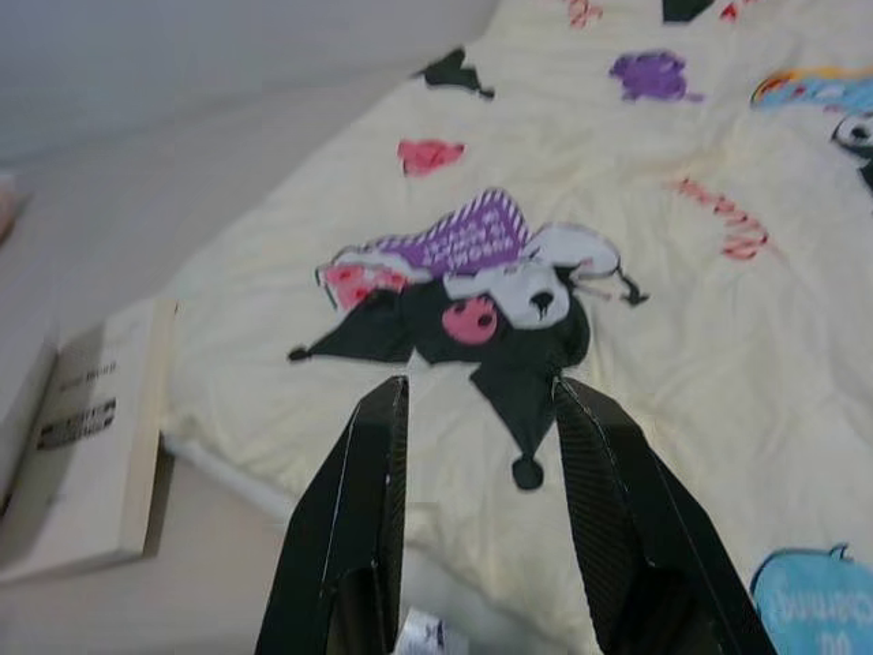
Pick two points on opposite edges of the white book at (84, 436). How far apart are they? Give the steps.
Real size ~ 18.3 cm
Opposite edges: (67, 570), (100, 325)
Apparent size = sqrt((100 - 67)**2 + (570 - 325)**2) = 247 px
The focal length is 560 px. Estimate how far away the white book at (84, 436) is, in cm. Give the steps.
Depth = focal length * real size / apparent size = 560 * 18.3 / 247 = 41.5 cm
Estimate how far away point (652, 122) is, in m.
0.578
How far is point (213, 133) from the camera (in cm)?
84.4
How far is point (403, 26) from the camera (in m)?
0.870
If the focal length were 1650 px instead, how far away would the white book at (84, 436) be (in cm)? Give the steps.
Depth = focal length * real size / apparent size = 1650 * 18.3 / 247 = 122.2 cm
